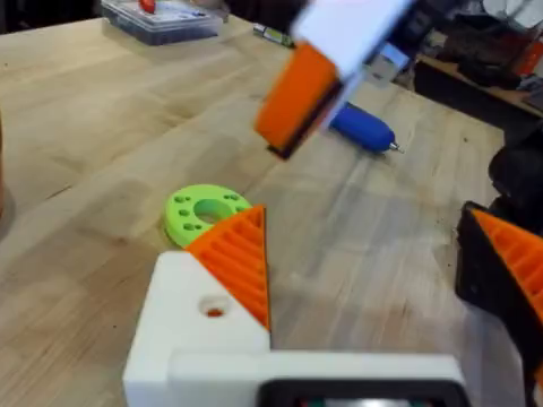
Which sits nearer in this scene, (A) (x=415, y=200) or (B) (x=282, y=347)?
(B) (x=282, y=347)

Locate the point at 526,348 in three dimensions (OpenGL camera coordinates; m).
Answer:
(0.094, -0.053, -0.152)

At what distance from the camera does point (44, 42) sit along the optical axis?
62.0cm

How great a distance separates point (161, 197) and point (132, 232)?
5.8cm

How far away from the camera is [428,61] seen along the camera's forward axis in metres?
1.672

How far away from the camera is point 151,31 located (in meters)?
0.703

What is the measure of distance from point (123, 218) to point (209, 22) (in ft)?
1.885

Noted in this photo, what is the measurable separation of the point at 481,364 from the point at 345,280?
136 millimetres

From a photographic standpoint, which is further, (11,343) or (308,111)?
(11,343)

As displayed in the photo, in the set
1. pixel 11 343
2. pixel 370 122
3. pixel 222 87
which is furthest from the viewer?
pixel 222 87

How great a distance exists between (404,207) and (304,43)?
13.98 inches

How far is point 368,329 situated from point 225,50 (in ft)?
2.054

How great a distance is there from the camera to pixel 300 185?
0.505 metres

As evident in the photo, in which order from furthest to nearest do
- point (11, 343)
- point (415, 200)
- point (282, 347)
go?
point (415, 200) → point (282, 347) → point (11, 343)

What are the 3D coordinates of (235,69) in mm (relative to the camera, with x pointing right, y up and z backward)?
(-64, 239, -738)

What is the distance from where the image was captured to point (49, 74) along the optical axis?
55.2 centimetres

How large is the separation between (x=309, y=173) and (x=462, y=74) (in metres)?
1.391

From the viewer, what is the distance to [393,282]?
41.5 centimetres

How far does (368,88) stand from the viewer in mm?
855

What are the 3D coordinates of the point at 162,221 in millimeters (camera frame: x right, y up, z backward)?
(-105, -17, -394)

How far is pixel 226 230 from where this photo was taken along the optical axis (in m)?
0.171

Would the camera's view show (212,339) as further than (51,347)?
No

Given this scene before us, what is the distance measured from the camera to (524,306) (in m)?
0.153
